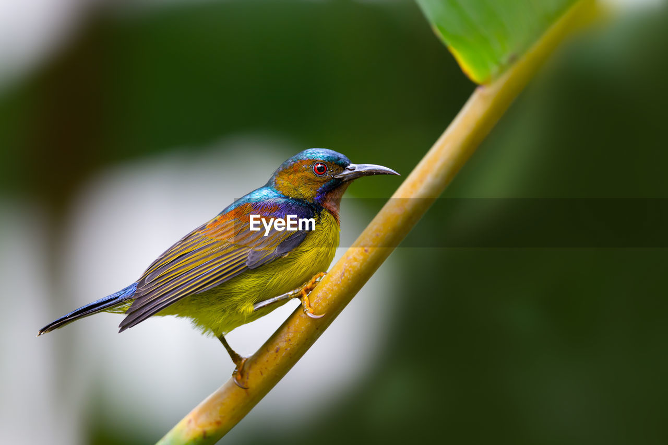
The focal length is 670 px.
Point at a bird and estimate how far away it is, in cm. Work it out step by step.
Location: (246, 255)
Edges: (37, 335), (384, 167)
Size in the image = sqrt((384 - 37)^2 + (335 - 167)^2) = 386 px
True size: about 12.3 cm
Distance = focal length * true size / size in the image = 670 * 12.3 / 386 = 21.3 cm
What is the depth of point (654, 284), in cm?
27.1
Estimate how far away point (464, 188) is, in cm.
29.4
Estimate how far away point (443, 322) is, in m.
0.300
